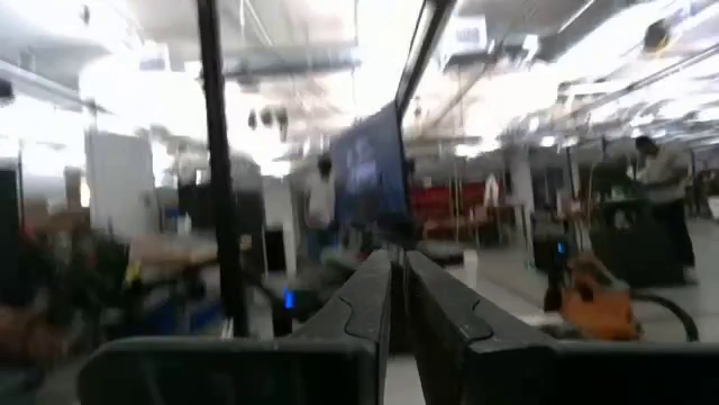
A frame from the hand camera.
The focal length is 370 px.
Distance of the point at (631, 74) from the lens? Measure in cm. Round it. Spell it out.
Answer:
four hundred centimetres
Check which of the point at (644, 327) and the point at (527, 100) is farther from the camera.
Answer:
the point at (527, 100)
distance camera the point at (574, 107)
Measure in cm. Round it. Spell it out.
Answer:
four hundred thirty-eight centimetres
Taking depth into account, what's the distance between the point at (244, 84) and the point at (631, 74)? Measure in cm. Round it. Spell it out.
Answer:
four hundred thirty centimetres
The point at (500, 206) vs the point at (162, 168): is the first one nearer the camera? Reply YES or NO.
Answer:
NO
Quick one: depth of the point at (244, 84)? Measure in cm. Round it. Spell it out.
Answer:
three hundred ninety-four centimetres
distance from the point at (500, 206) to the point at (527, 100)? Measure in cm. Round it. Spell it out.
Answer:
one hundred thirty-two centimetres
